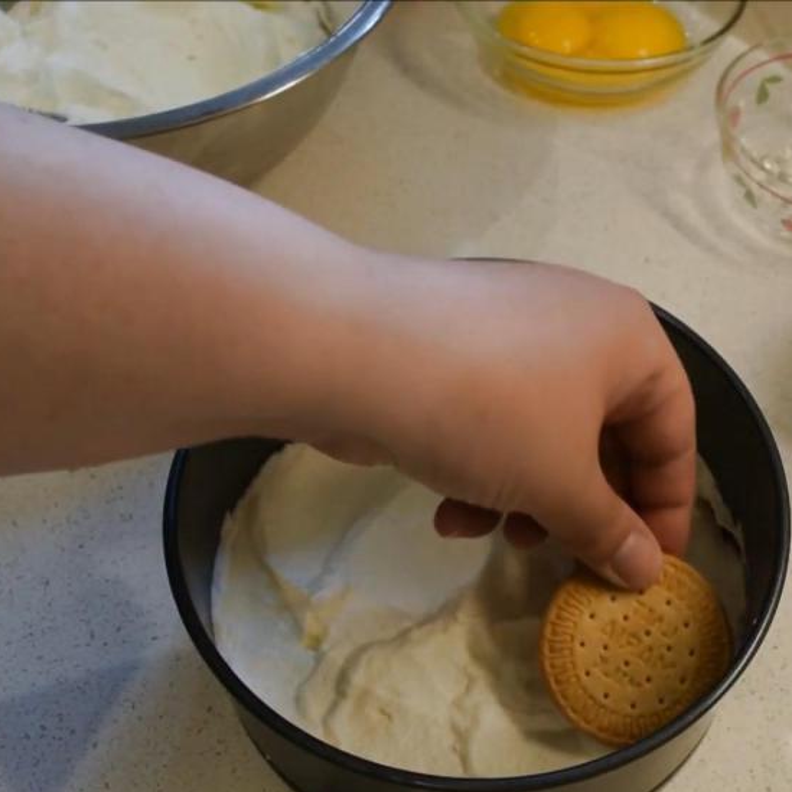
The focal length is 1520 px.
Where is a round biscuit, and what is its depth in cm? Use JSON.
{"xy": [632, 651], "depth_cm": 49.4}
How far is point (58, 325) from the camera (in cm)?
33.1
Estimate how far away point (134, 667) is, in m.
0.518
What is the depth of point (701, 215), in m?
0.670
